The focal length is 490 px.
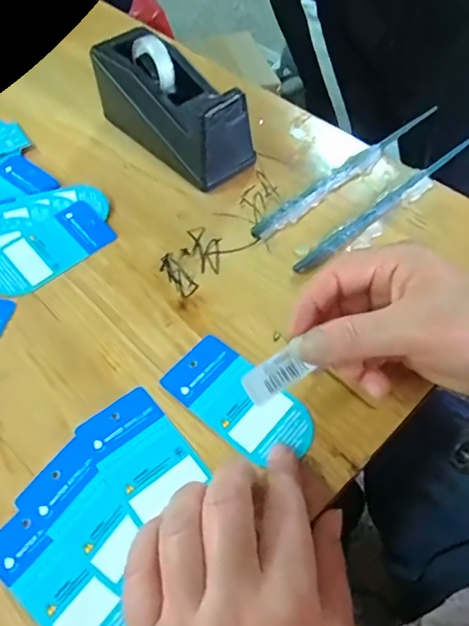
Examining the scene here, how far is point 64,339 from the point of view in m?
0.324

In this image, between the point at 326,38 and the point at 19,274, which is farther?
the point at 326,38

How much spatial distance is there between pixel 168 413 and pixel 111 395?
0.038 m

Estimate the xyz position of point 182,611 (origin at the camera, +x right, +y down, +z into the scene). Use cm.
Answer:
(-2.1, 12.3, 20.2)

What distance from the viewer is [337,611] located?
0.759 feet

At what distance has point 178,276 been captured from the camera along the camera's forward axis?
0.352 meters

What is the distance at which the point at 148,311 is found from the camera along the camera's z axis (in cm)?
33.5

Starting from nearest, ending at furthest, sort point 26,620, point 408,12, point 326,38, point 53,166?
point 26,620 < point 53,166 < point 408,12 < point 326,38

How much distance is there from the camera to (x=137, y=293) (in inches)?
13.57

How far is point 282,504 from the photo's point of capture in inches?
9.20

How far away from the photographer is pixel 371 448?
275mm

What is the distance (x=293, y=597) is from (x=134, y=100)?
371 millimetres

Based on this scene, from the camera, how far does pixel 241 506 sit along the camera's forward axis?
216 millimetres

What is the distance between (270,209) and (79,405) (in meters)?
0.206

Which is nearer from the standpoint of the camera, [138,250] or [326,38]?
[138,250]

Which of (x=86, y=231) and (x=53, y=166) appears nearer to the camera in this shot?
(x=86, y=231)

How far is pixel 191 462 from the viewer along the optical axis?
274mm

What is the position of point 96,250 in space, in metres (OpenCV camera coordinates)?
(-0.104, -0.047, 0.370)

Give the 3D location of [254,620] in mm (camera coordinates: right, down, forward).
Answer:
(8, 124, 198)

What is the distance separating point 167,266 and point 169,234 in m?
0.032

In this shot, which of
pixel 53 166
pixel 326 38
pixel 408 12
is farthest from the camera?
pixel 326 38

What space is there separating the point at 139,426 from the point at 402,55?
66.6cm

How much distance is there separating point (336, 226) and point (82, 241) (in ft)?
0.631
